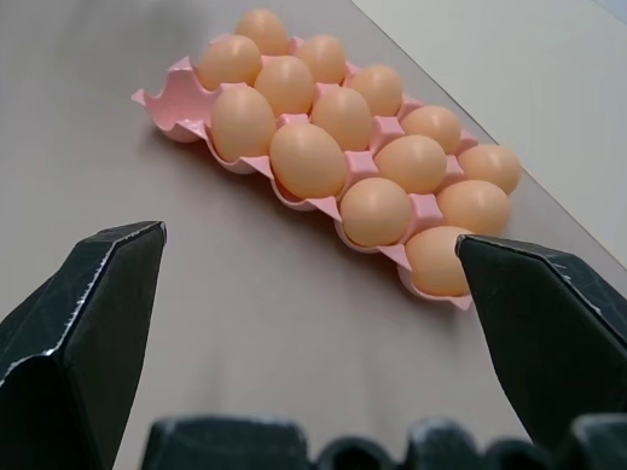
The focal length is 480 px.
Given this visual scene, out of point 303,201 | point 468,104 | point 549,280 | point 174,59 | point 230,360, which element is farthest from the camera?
point 468,104

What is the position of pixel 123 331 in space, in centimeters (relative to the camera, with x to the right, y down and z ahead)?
(-3.0, 1.5, 7.4)

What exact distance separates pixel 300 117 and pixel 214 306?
12.8 cm

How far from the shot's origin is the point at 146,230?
8.7 cm

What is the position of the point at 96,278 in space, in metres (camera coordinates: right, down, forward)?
(-0.031, 0.006, 0.065)

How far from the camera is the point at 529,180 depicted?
0.39 metres

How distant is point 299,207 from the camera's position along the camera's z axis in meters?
0.27

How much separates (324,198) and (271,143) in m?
0.04

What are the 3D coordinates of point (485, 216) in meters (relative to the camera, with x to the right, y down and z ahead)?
(0.099, -0.011, 0.283)

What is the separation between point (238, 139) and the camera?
10.52 inches

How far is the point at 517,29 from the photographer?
1.828ft

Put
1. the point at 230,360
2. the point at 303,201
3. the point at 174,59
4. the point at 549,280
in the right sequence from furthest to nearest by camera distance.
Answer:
1. the point at 174,59
2. the point at 303,201
3. the point at 230,360
4. the point at 549,280

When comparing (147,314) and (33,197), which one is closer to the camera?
(147,314)

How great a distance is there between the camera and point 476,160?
12.44 inches

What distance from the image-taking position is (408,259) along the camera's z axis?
0.870 ft

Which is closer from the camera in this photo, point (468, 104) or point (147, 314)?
point (147, 314)

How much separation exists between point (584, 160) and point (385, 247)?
267 millimetres

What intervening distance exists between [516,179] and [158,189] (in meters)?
0.23

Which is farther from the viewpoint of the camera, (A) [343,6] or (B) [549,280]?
(A) [343,6]

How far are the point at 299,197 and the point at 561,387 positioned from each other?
0.679 feet

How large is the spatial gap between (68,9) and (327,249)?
10.99 inches

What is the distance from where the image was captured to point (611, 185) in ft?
1.36

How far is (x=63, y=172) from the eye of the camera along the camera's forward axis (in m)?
0.26
